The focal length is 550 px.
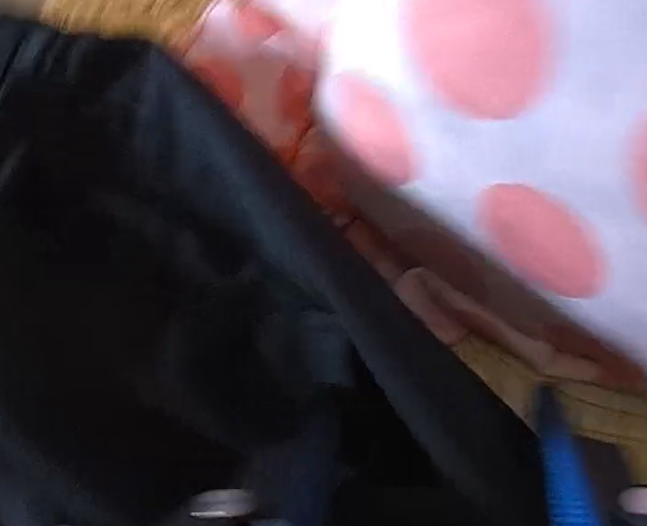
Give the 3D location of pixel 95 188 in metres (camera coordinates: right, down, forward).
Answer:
(-0.069, -0.022, 0.154)

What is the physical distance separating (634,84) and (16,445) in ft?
0.51

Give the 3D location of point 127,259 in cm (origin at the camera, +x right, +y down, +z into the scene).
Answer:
(-5.5, -0.1, 14.8)

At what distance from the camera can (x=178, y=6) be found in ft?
0.82

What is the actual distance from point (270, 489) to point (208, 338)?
0.06m

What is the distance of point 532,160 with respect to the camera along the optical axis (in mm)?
88

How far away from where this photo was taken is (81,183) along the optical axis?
0.507 ft

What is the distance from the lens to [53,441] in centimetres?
12.4

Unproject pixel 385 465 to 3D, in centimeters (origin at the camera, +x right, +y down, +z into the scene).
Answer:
(1.4, 5.1, 13.3)

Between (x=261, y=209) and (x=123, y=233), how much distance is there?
0.147ft

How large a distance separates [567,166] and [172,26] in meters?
0.22

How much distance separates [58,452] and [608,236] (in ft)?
0.44

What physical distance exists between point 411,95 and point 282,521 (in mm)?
79

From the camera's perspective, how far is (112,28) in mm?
243

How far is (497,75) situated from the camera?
83 mm

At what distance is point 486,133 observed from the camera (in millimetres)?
92

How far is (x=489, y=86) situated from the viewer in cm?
8.6

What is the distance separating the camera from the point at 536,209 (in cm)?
9.5

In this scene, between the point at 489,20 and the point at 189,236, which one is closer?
the point at 489,20
